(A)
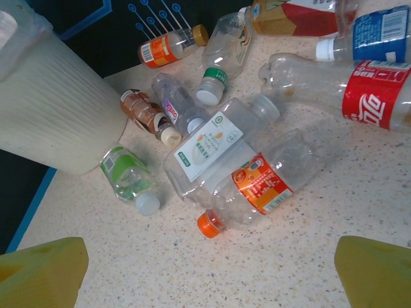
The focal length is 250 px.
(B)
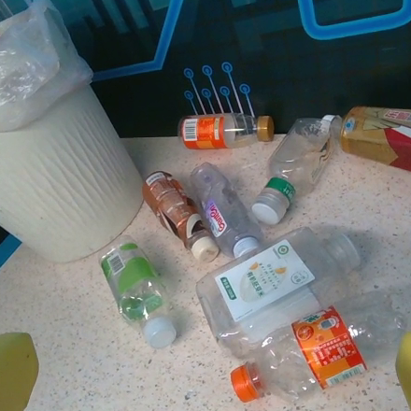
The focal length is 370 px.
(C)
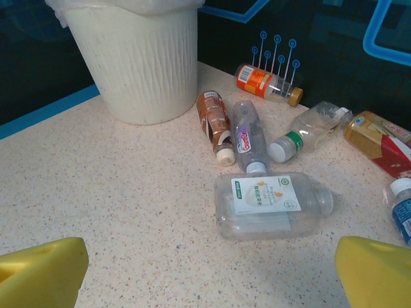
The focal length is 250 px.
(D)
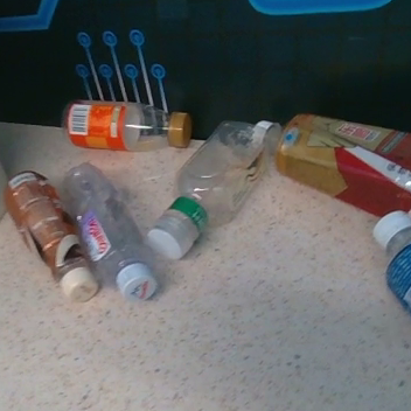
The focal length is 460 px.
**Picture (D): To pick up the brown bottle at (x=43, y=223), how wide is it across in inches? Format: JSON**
{"result_in": 1.8}

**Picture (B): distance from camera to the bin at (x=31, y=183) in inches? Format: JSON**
{"result_in": 18.2}

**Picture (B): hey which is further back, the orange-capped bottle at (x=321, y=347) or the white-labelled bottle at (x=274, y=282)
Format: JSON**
{"result": "white-labelled bottle"}

